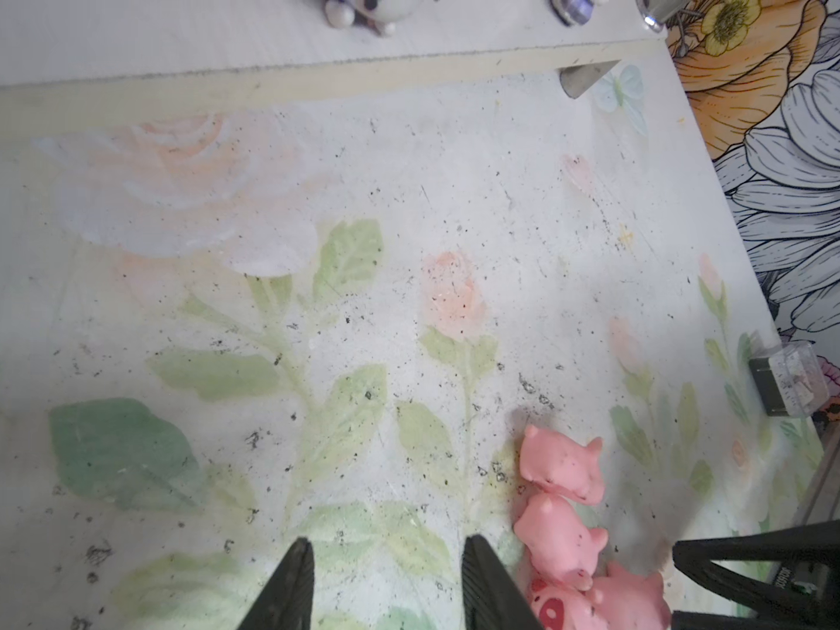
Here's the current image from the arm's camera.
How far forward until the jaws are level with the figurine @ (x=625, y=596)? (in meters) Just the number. 0.063
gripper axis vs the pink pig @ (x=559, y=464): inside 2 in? no
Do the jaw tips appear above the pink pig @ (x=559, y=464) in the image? no
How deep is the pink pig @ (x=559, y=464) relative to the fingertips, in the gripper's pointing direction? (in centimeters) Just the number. 8.6
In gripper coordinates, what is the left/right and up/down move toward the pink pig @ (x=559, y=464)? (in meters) 0.085 to the right / 0.052 down
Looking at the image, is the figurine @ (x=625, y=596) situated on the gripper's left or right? right
